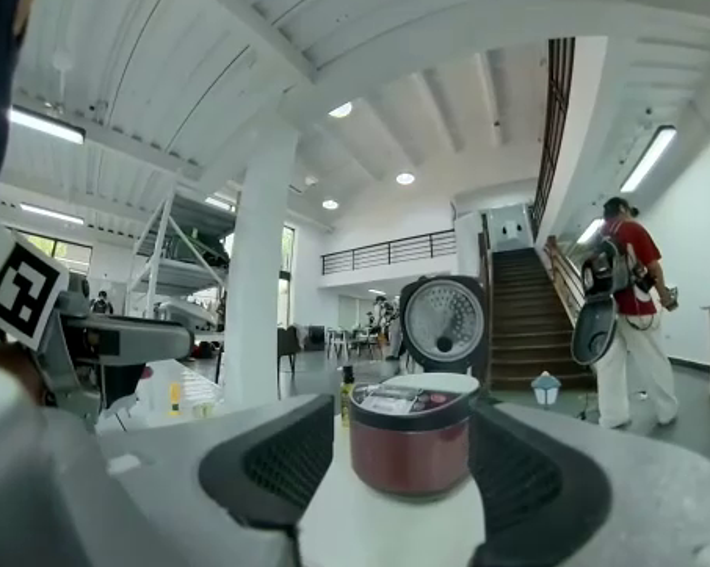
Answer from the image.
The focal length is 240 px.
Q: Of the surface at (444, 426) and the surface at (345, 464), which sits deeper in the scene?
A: the surface at (345, 464)
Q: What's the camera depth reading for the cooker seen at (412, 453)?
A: 29.8 cm
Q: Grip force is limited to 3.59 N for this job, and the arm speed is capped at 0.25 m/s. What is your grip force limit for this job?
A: My grip force limit is 3.59 N.
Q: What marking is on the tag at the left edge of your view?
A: A black and white square code pattern
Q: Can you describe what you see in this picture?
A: A red cooker with its lid open sits on a white surface between two dark gripper fingers, in a large white hall with a staircase and a person in a red shirt on the right.
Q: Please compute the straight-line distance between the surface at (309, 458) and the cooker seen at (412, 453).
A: 30.5 cm
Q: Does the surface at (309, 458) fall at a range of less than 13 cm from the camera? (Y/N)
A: Y
